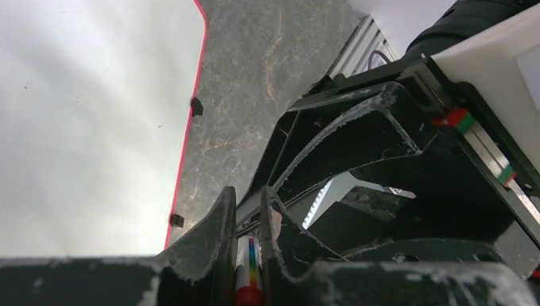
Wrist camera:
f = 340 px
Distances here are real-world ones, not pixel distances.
Tell me how far it is between the spot at (382, 231) and the spot at (38, 85).
Answer:
0.227 metres
The spot at (38, 85) further away than the spot at (150, 305)? (yes/no)
Answer:
yes
So how far away from us is the spot at (195, 176) in this picture?
Answer:
0.478 metres
Next, the distance between the spot at (415, 208) and the spot at (150, 305).
Answer:
0.148 metres
Depth of the spot at (351, 208) from the viewer?
Answer:
0.192 metres
What's the spatial distance between the spot at (195, 176) and the spot at (351, 208)?
Answer:
0.323 metres
What's the z-distance of the spot at (415, 208) from the camera?
Answer:
0.158 metres
Estimate the camera's range to the spot at (382, 231).
Answer:
0.161 metres
